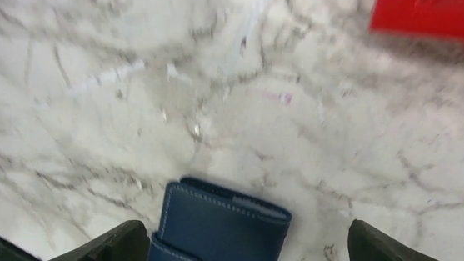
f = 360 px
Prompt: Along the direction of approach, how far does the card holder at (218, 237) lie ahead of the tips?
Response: around 3.3 cm

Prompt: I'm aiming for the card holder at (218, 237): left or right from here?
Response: left

